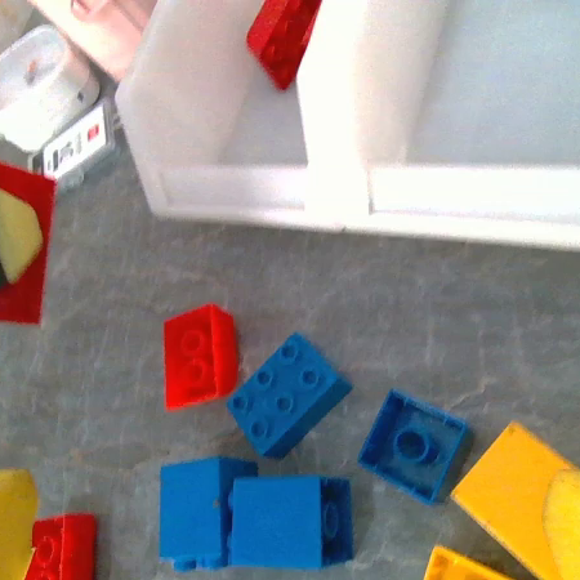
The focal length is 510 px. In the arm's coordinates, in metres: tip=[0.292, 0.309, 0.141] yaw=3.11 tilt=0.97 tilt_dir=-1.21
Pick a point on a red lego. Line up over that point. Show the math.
Red lego: pixel (199, 355)
Going straight down, the gripper lands at: (442, 509)
Offset right in the image: about -0.107 m
Offset up in the image: about 0.073 m
Image right, in the arm's axes = (cos(yaw), sin(yaw)) = (cos(3.11), sin(3.11)) = (-1.000, 0.032)
Image up, in the arm's axes = (-sin(yaw), cos(yaw)) = (-0.032, -1.000)
Move = offset right * image right + offset up * image up = -0.107 * (-1.000, 0.032) + 0.073 * (-0.032, -1.000) = (0.105, -0.076) m
Goal = tip + move = (0.292, 0.309) + (0.105, -0.076) = (0.397, 0.233) m
Length of the move = sqrt(0.105^2 + (-0.076)^2) = 0.130 m
Lined up already (within 0.02 m)? 0.130 >= 0.02, so no
